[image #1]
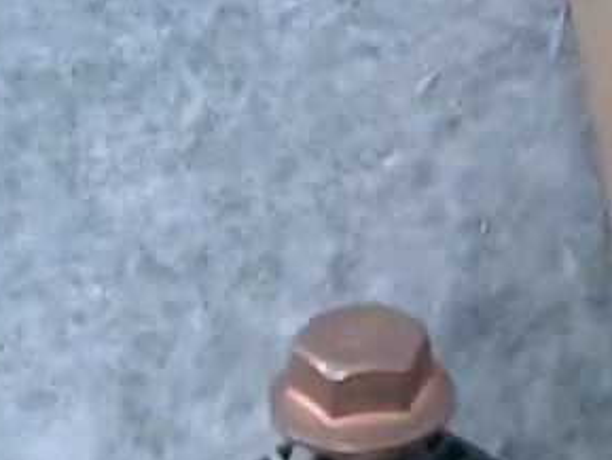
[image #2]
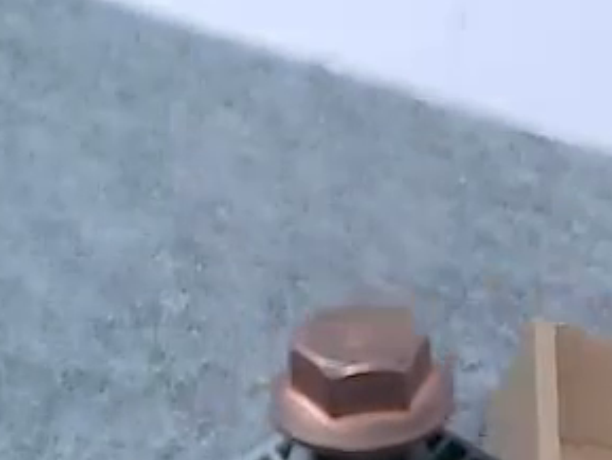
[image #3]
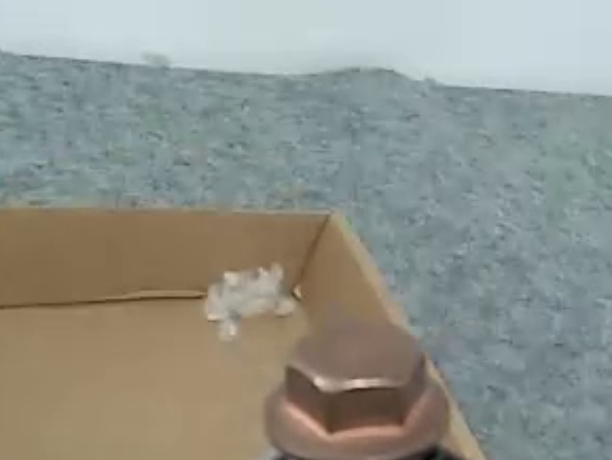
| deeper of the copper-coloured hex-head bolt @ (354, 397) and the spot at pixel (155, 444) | spot at pixel (155, 444) |
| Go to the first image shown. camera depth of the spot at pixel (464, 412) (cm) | 18.0 |
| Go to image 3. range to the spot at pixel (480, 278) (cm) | 42.1 |
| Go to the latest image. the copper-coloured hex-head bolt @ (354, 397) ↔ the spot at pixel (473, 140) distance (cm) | 42.5 |
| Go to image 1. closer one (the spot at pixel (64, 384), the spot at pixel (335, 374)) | spot at pixel (335, 374) |
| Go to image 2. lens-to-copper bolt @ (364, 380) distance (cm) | 10.1 |
